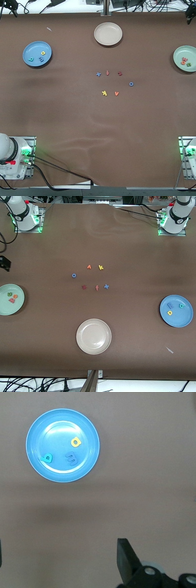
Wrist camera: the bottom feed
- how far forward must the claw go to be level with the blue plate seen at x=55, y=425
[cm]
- 38.9 cm
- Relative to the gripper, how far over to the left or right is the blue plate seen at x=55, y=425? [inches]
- left 1.4 in
